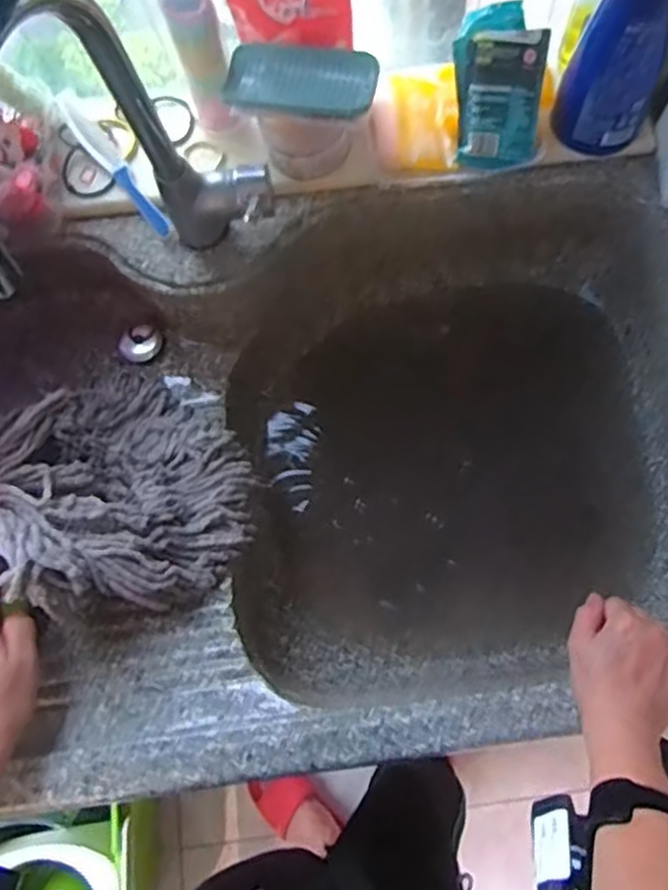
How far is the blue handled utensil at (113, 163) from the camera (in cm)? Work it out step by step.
Edge pixels: (55, 96), (171, 230)
Real span ≈ 17.6 cm
Span in pixels = √((171 − 55)² + (230 − 96)²) = 177 px
Focal length ≈ 700 px
Distance from the camera = focal length × real span ÷ span in pixels = 700 × 17.6 ÷ 177 = 69.6 cm
